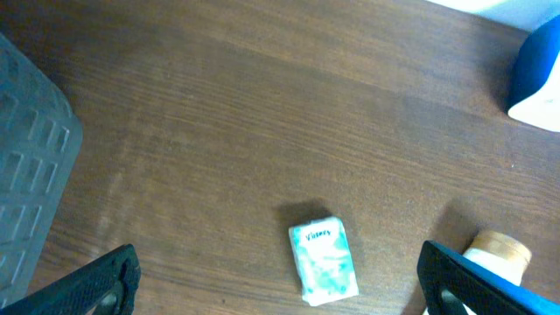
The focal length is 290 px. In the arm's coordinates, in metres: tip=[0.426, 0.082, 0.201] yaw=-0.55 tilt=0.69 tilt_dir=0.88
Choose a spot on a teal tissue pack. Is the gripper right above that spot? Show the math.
Teal tissue pack: pixel (318, 237)
Where the gripper would land: (257, 234)
Error right in the image ≈ 0.059 m
Error up in the image ≈ -0.001 m
Image right, in the arm's axes = (cos(yaw), sin(yaw)) = (cos(-0.55), sin(-0.55)) = (0.853, -0.523)
Image up, in the arm's axes = (-sin(yaw), cos(yaw)) = (0.523, 0.853)
Move = error right · image right + error up · image up = 0.059 · (0.853, -0.523) + (-0.001) · (0.523, 0.853) = (0.050, -0.032) m
Target = tip + move = (0.426, 0.082) + (0.050, -0.032) = (0.476, 0.050) m
Length of the move = √(0.050² + (-0.032)²) = 0.059 m
Lined up (within 0.02 m)? 0.059 ≥ 0.02, so no
